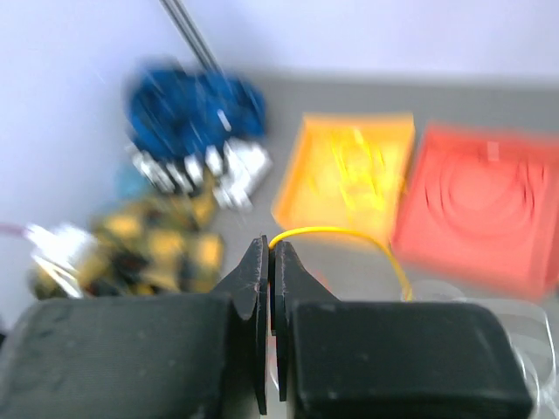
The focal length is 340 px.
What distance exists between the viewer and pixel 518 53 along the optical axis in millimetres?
528

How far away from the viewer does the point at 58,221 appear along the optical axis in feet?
2.17

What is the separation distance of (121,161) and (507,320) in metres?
0.74

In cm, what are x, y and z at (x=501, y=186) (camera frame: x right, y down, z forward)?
(31.3, -3.2, 48.0)

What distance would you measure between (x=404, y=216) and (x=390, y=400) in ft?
1.64

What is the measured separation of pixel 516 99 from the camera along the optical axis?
1.785 feet

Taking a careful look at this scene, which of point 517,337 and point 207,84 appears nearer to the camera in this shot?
point 517,337

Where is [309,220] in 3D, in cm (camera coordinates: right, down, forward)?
(4.7, 1.9, 56.5)

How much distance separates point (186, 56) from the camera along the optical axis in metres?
0.82

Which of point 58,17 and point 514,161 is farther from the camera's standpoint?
point 58,17

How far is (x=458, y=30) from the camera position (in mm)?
539

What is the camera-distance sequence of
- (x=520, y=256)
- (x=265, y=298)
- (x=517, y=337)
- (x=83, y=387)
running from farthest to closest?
1. (x=520, y=256)
2. (x=517, y=337)
3. (x=265, y=298)
4. (x=83, y=387)

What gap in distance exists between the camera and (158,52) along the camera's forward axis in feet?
2.47

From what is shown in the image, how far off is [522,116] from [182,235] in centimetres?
58.9

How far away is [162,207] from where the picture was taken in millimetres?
608

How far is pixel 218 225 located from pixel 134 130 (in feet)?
0.76

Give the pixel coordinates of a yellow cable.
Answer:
(313,230)

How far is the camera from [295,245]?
1.819ft
